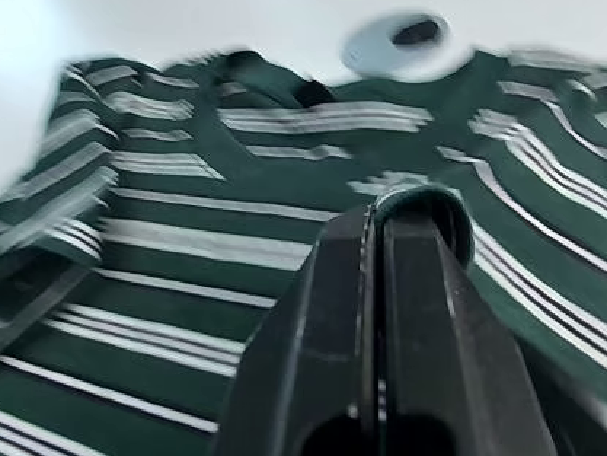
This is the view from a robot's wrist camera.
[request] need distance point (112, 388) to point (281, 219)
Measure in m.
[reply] It comes to 0.079 m.
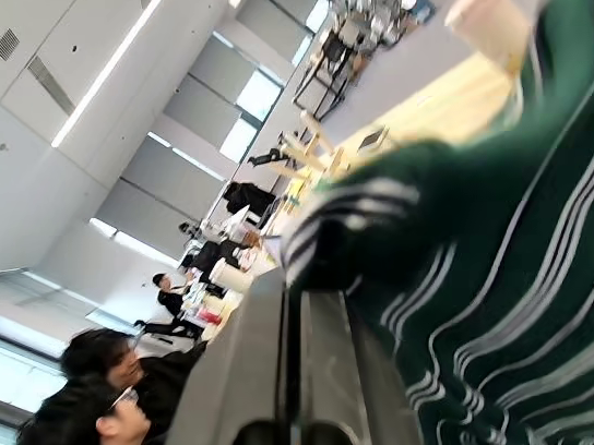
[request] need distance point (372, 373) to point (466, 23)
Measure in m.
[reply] It comes to 0.637 m.
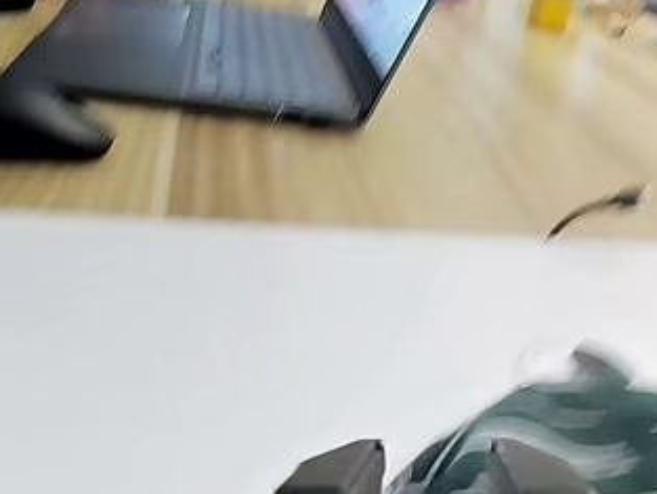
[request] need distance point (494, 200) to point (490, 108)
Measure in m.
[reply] It comes to 0.199 m.
